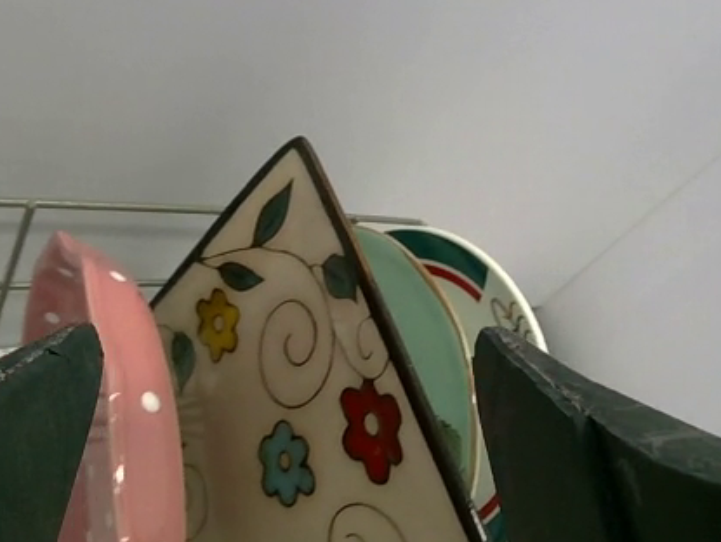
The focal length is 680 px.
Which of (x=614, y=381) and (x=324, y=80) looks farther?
(x=614, y=381)

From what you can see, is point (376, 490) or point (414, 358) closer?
point (376, 490)

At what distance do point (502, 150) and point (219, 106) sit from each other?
22.5cm

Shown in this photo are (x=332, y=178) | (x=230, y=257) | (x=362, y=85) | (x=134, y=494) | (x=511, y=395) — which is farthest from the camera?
(x=332, y=178)

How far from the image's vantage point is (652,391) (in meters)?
0.717

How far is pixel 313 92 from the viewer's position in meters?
0.352

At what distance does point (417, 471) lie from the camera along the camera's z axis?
0.234 m

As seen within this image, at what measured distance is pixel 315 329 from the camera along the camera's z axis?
28.1 centimetres

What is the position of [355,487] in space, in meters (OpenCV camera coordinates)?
(-0.002, 0.081, 0.257)

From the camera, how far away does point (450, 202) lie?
0.514 meters

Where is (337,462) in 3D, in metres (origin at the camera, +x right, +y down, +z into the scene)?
(-0.009, 0.074, 0.265)

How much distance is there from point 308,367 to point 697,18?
13.87 inches

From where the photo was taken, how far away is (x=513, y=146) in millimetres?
486

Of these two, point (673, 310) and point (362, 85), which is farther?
point (673, 310)

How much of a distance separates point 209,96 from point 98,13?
0.072 metres

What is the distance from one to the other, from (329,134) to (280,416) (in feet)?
0.558

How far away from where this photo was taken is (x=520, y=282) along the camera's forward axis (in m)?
0.716

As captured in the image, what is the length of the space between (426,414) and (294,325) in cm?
8.0

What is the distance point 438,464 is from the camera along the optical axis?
229 millimetres

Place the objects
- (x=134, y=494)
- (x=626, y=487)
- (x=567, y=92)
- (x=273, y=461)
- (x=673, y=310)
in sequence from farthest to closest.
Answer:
(x=673, y=310), (x=567, y=92), (x=273, y=461), (x=134, y=494), (x=626, y=487)

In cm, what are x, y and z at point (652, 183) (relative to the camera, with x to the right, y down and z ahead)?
(26.5, -8.0, 63.9)

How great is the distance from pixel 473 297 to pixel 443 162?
121mm

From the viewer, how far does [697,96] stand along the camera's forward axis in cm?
53.6
